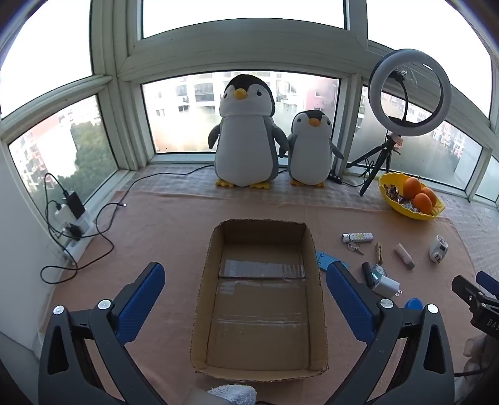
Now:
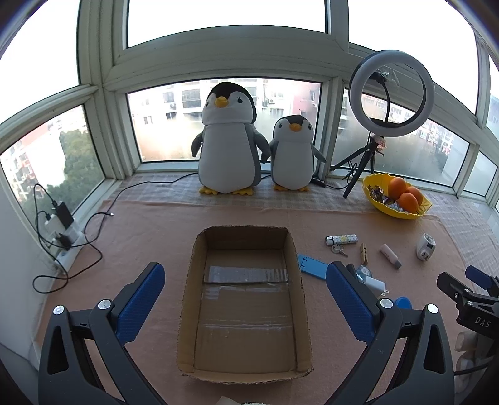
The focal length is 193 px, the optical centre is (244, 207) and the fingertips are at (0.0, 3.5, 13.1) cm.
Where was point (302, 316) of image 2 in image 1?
[320, 314]
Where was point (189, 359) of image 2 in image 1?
[202, 355]
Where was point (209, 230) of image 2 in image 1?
[226, 223]
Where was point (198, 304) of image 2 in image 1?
[213, 299]
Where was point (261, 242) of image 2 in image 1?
[279, 237]
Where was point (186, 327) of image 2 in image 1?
[201, 322]
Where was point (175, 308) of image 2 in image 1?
[190, 302]
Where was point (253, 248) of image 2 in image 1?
[270, 243]
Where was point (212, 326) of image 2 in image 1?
[226, 322]
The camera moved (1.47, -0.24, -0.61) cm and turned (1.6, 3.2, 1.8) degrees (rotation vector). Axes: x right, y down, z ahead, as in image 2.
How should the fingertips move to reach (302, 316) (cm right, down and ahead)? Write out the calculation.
Match in image 1: (320, 314)
Lens distortion: too large to triangulate
Depth by eye ≈ 22.9 cm
Right of the camera ≈ 8.1 cm
Down from the camera ≈ 15.4 cm
Offset = (right, down, depth) - fingertips = (8.1, 15.4, 22.9) - (0.0, 3.5, 13.1) = (8.1, 11.9, 9.8) cm
If I closed now, would that point be between the fingertips? no
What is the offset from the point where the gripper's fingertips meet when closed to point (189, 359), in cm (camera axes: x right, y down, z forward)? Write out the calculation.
Match in image 1: (202, 355)
Lens distortion: too large to triangulate
Depth by eye ≈ 20.1 cm
Right of the camera ≈ -7.9 cm
Down from the camera ≈ 21.7 cm
Offset = (right, down, depth) - fingertips = (-7.9, 21.7, 20.1) - (0.0, 3.5, 13.1) = (-7.9, 18.2, 7.0) cm
If I closed now, would that point be between the fingertips? no
